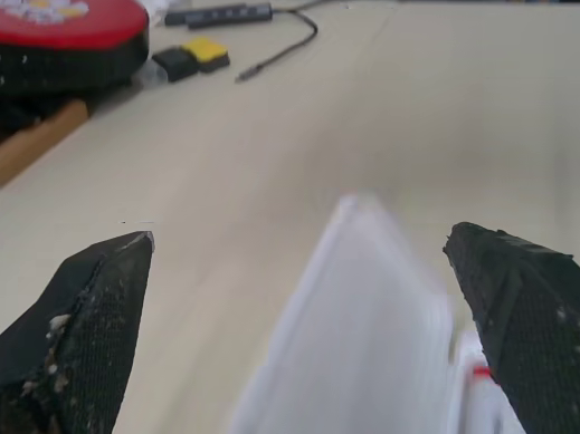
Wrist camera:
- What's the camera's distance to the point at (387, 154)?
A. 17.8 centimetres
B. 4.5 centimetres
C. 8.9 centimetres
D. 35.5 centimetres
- D.
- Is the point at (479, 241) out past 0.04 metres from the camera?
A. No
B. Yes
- B.
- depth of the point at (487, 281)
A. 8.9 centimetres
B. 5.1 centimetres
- A.
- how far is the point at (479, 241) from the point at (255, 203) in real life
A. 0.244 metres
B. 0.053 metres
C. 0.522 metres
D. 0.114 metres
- A.
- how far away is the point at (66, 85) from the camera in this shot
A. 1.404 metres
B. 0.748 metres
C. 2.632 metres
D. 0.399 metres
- D.
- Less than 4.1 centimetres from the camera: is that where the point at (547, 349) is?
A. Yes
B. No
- B.
